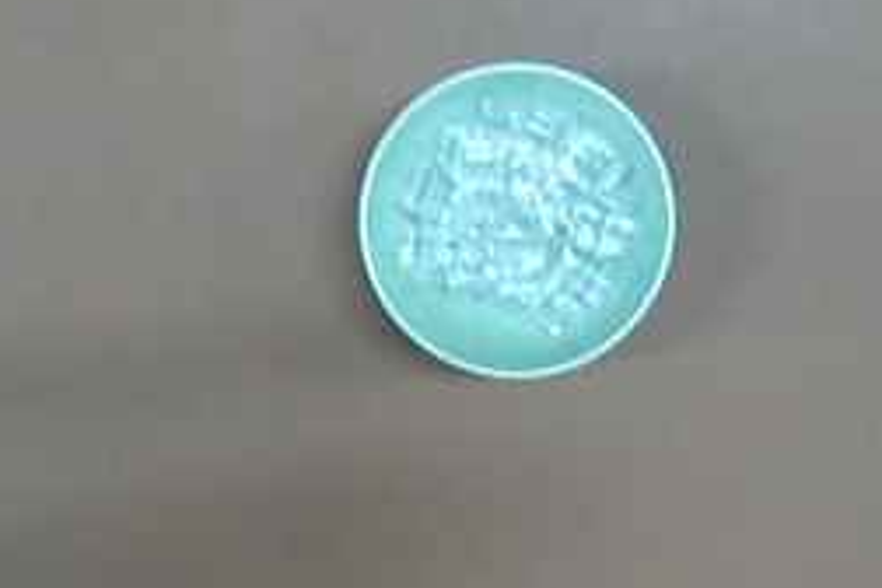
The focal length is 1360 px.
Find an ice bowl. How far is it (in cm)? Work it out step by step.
Position in the image: (516, 222)
Opposite edges: (358, 222), (677, 222)
Span in the image = 677 - 358 = 319 px
Actual span ≈ 13.8 cm
Depth = focal length * actual span / span in the image = 1360 * 13.8 / 319 = 58.8 cm
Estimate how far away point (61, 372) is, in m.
0.630
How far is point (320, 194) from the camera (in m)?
0.626
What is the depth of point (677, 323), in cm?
63.7
